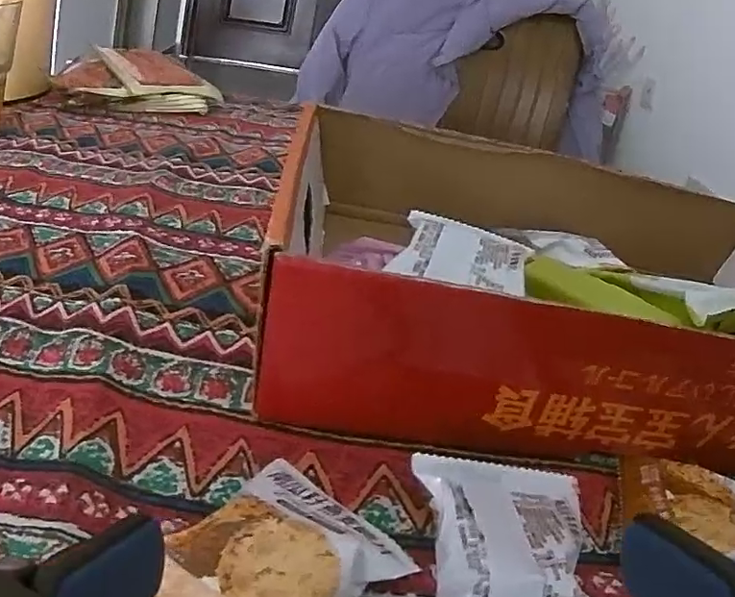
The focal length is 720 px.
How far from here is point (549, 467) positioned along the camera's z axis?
0.271m

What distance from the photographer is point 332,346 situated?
24.6 cm

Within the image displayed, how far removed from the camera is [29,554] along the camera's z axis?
0.182 m

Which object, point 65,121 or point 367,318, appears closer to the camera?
point 367,318

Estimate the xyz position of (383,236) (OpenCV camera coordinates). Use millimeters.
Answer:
(10, -38, 441)

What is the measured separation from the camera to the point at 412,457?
0.237 m

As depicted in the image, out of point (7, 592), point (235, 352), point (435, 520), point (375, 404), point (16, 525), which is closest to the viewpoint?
point (7, 592)

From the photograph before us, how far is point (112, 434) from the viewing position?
23.8cm

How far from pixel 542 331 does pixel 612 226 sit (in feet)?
0.822

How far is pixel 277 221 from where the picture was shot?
0.253 metres

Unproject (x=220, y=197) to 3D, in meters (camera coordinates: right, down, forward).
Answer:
(-0.094, -0.065, 0.452)

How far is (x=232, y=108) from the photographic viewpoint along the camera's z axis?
0.659 m

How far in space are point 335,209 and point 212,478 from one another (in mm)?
253

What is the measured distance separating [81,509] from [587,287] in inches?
9.83

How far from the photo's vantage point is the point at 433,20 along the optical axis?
120.9cm

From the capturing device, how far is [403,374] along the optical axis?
252 mm

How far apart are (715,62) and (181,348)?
1.690 m

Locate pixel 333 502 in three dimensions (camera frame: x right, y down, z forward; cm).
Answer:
(-1.1, 6.4, 22.1)

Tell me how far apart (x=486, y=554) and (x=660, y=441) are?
0.378ft

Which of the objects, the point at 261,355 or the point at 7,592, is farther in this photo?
the point at 261,355

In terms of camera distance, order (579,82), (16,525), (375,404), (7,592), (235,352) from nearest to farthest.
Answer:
(7,592)
(16,525)
(375,404)
(235,352)
(579,82)

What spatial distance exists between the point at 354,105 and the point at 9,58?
820 mm

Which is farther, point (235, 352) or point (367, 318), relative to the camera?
point (235, 352)
